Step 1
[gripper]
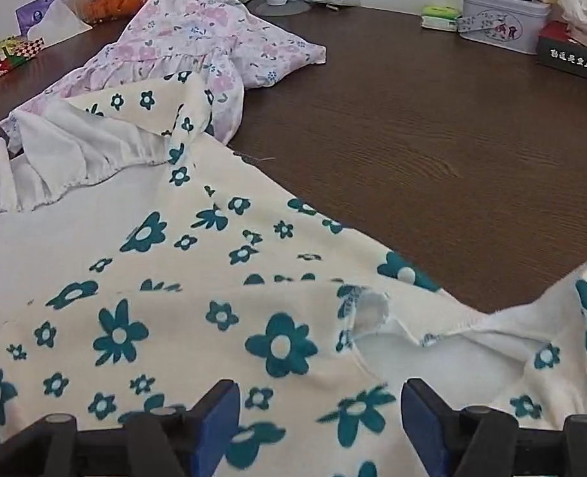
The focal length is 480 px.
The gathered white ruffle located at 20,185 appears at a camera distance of 0.337 meters.
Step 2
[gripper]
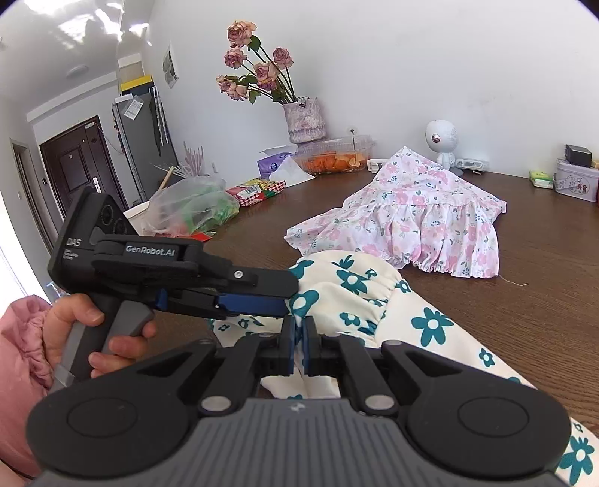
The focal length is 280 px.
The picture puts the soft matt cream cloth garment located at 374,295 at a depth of 0.202 meters.
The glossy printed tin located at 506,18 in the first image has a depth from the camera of 0.483 meters.
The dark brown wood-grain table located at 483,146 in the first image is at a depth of 0.338 meters.
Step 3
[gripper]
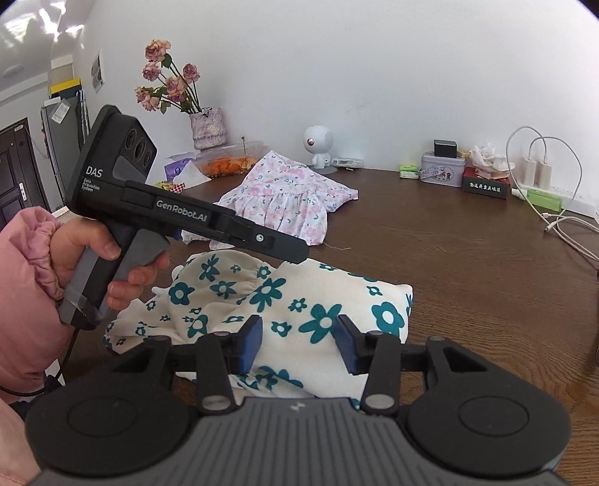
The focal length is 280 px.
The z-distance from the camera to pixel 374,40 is 0.542 meters.
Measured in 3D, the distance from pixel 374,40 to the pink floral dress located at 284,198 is 0.516 meters.
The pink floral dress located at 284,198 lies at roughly 0.435 meters from the camera.
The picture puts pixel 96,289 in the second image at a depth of 0.172 meters.
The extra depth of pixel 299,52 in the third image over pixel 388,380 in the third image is 0.608 meters.
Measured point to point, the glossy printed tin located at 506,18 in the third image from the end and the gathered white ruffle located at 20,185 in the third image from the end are 0.531 meters apart.
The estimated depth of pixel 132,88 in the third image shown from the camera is 1.373 meters.
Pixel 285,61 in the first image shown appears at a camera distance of 0.443 meters.
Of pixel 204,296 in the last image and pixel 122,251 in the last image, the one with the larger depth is pixel 204,296 in the last image.
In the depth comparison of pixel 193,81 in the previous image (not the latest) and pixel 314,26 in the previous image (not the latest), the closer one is pixel 314,26 in the previous image (not the latest).
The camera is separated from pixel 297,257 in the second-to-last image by 0.398 meters.
